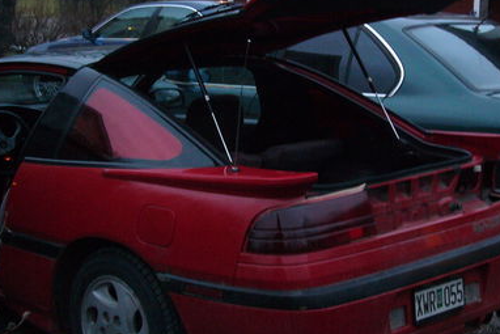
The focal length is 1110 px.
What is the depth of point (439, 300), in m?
4.20
